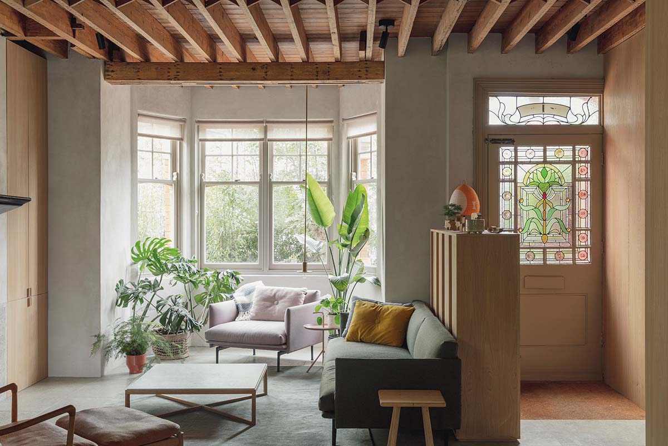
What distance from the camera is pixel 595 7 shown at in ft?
13.8

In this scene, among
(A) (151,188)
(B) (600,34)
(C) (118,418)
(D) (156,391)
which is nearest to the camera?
(C) (118,418)

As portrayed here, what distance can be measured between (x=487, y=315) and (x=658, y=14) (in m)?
2.73

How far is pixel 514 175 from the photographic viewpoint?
197 inches

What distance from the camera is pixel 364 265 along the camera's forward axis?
647 cm

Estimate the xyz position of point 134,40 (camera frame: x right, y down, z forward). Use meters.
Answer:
(-1.80, -1.65, 5.00)

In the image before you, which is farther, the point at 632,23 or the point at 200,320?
the point at 200,320

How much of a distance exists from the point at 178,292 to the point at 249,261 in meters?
0.93

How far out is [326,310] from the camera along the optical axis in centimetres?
634

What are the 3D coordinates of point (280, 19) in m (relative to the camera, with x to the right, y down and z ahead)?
(-0.45, -1.71, 4.66)

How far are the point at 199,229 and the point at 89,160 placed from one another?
1.89 metres

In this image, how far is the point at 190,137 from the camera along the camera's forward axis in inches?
268

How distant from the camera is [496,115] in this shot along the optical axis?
5016 millimetres

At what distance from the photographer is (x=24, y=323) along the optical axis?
4.82 meters

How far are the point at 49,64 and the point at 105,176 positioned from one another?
1155mm

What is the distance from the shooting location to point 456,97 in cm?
496

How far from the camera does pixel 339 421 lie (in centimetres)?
347

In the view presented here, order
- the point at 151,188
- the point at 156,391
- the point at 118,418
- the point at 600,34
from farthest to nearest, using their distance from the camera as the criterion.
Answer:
1. the point at 151,188
2. the point at 600,34
3. the point at 156,391
4. the point at 118,418

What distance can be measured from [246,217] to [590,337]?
4.06 metres

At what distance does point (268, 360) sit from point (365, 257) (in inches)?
64.0

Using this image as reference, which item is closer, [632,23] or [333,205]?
[632,23]

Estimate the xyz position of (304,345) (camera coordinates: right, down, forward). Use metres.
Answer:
(-0.30, 1.26, 5.67)

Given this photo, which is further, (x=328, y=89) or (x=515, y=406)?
(x=328, y=89)
